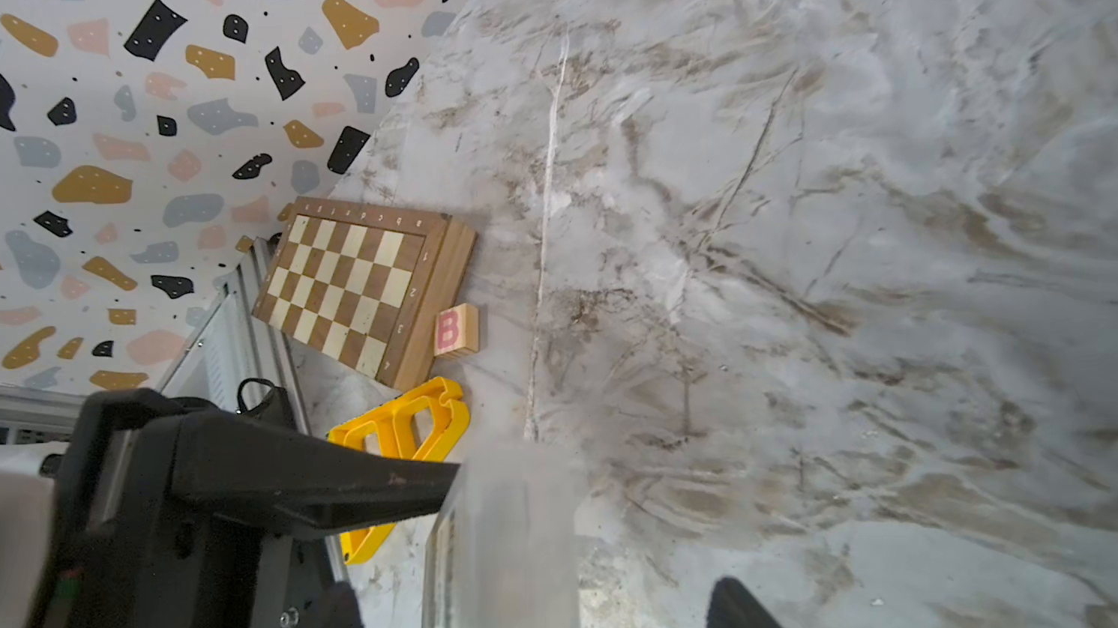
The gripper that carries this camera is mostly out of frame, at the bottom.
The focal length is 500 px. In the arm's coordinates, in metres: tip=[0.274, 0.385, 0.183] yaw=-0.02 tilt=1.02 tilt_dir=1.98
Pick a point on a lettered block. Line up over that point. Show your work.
Lettered block: pixel (456, 330)
Going straight down, the gripper lands at: (750, 583)
Offset right in the picture ≈ -0.164 m
Offset up in the picture ≈ 0.142 m
Picture right, in the arm's axes = (cos(yaw), sin(yaw)) = (cos(-0.02), sin(-0.02)) = (1.000, -0.020)
Picture up, in the arm's axes = (-sin(yaw), cos(yaw)) = (0.020, 1.000)
Move = offset right × picture right + offset up × picture up = -0.164 × (1.000, -0.020) + 0.142 × (0.020, 1.000) = (-0.161, 0.145) m
Target = tip + move = (0.274, 0.385) + (-0.161, 0.145) = (0.113, 0.530) m
Distance to move = √((-0.161)² + 0.145²) = 0.217 m
Lined up before the move (within 0.02 m)? 0.217 ≥ 0.02, so no
